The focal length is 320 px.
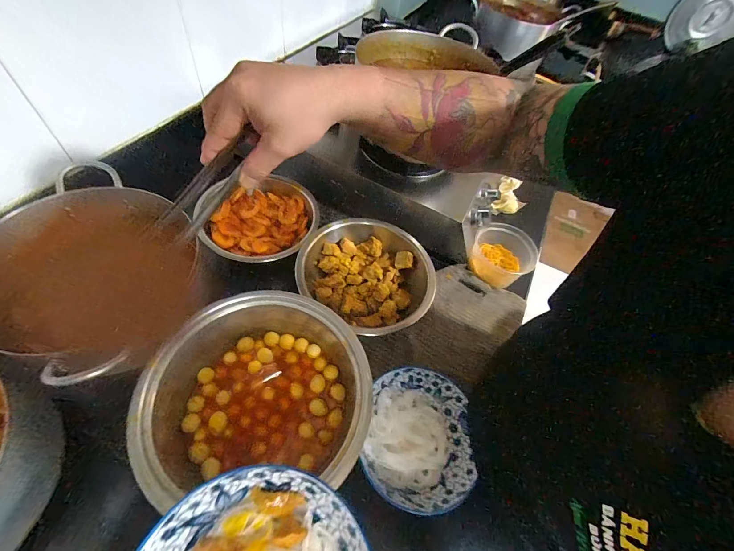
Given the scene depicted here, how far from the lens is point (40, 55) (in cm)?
64.3

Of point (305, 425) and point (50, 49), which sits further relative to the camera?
point (50, 49)

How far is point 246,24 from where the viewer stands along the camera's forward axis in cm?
102.4

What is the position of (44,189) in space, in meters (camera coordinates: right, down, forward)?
(-0.513, -0.136, 0.510)

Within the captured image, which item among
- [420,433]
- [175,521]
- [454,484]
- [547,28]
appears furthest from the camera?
[547,28]

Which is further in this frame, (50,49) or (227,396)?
(50,49)

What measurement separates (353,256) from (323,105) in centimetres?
39.2

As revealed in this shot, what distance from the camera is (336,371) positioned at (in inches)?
19.58

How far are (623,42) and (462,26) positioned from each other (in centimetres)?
158.7

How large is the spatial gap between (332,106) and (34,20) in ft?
2.519

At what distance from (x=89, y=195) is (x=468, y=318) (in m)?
0.684

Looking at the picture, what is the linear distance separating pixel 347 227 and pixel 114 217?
397 millimetres

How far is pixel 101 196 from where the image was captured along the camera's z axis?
0.514m

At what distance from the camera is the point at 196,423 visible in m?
0.440

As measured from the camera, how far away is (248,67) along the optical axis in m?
0.249

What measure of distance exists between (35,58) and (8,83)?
7.9cm

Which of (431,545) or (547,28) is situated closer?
(431,545)

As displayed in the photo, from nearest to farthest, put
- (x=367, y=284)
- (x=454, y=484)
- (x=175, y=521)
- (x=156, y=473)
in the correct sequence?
(x=175, y=521), (x=156, y=473), (x=454, y=484), (x=367, y=284)

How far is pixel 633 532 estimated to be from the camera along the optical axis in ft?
0.556

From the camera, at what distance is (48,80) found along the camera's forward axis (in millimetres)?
673

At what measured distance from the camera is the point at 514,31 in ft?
3.549

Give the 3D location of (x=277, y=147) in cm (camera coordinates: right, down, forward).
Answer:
(-7.6, -10.8, 27.1)

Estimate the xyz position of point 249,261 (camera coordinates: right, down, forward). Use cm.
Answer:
(-20.2, -2.4, 55.2)
